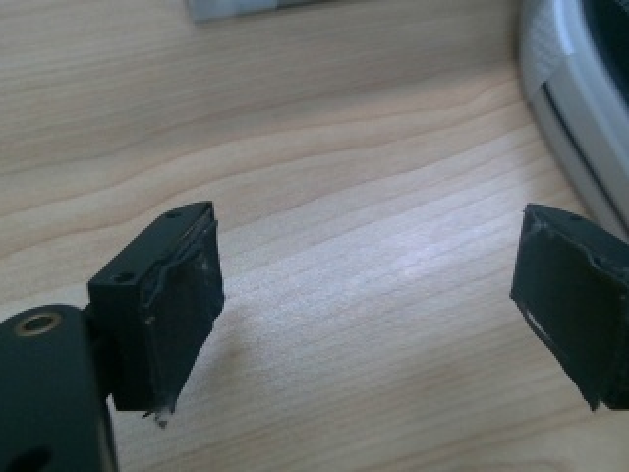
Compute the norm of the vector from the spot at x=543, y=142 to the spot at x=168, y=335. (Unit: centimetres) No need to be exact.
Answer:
15
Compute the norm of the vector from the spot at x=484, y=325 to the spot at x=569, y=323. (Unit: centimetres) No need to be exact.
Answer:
5
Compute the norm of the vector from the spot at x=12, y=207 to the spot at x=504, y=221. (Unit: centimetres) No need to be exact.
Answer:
16
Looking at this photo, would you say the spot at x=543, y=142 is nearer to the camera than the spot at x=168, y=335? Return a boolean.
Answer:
False
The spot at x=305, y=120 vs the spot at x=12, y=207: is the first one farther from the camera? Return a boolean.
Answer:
True
